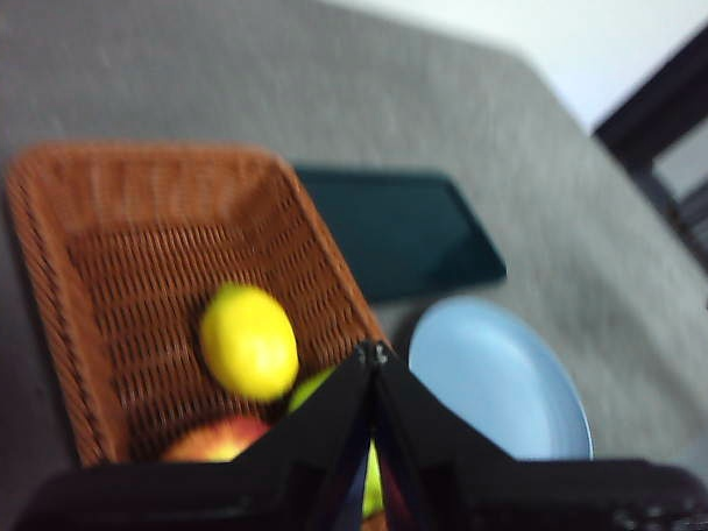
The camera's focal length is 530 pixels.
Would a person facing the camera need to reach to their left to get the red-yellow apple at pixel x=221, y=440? no
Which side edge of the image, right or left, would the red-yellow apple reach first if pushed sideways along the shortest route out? left
